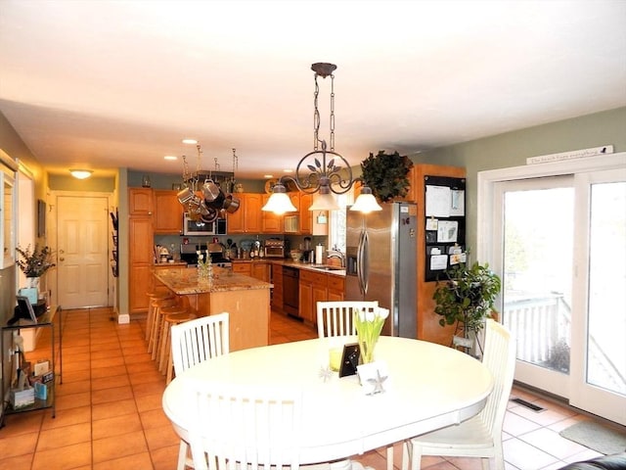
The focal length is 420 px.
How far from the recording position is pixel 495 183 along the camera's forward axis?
4.22 m

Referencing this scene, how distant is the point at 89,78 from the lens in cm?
257

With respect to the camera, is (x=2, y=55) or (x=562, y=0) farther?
(x=2, y=55)

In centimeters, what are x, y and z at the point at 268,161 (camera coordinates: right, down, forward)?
(-61, -101, 578)

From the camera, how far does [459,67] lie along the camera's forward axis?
2342 mm

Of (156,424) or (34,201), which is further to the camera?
(34,201)

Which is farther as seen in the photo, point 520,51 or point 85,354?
point 85,354

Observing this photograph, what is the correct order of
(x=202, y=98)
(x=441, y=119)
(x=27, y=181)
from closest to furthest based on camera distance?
(x=202, y=98)
(x=441, y=119)
(x=27, y=181)

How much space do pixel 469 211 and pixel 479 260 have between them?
1.76 feet

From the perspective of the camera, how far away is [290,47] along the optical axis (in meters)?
2.09

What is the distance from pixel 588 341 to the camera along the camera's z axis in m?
3.41

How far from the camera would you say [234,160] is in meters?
5.69

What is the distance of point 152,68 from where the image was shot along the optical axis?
2385mm

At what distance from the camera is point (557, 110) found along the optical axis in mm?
3195

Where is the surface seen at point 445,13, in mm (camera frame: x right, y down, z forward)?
(546, -912, 1737)

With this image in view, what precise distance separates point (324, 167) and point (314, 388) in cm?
114

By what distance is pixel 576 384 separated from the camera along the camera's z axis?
344 cm

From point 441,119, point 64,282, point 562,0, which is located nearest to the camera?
point 562,0

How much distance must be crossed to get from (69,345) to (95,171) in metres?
2.88

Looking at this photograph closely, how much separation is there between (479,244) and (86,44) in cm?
370

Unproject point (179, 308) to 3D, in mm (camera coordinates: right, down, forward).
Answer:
(-1458, 806, 4609)

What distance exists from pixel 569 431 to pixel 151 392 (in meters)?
3.40

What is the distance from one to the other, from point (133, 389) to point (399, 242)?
286cm
